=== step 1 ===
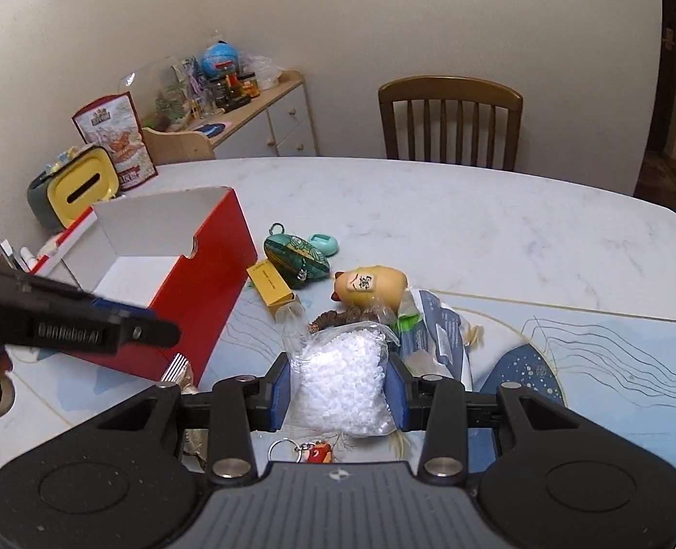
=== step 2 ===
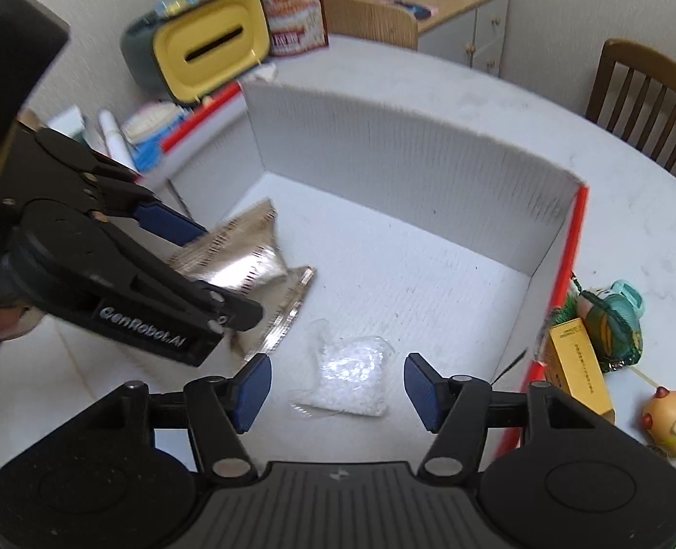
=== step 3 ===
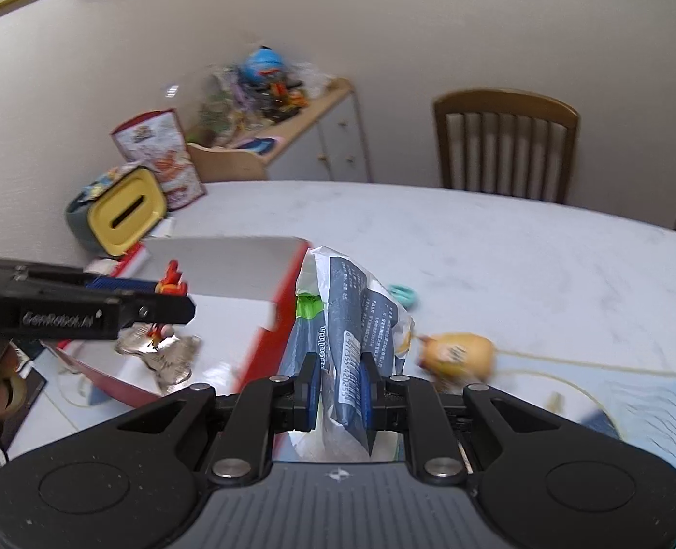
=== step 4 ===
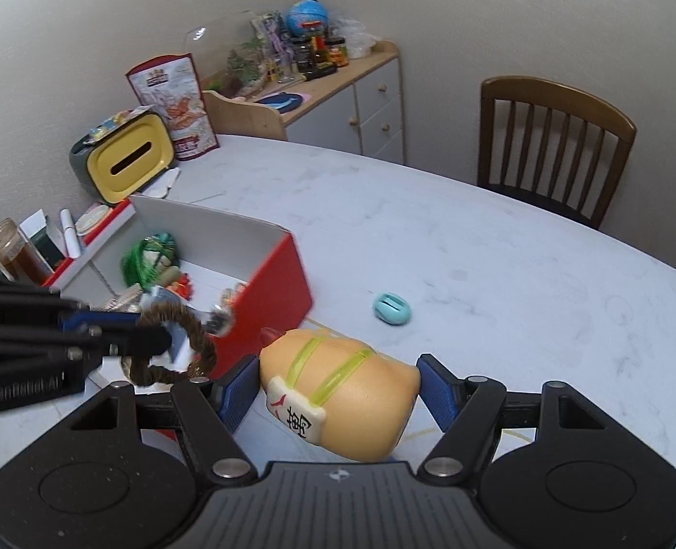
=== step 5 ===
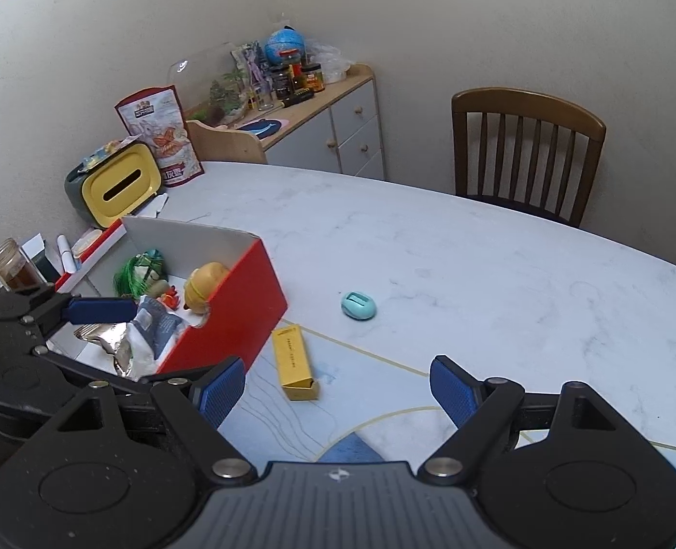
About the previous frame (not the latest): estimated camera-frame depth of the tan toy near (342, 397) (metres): 0.12
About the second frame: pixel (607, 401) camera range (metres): 0.18
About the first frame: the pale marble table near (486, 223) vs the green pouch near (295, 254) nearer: green pouch
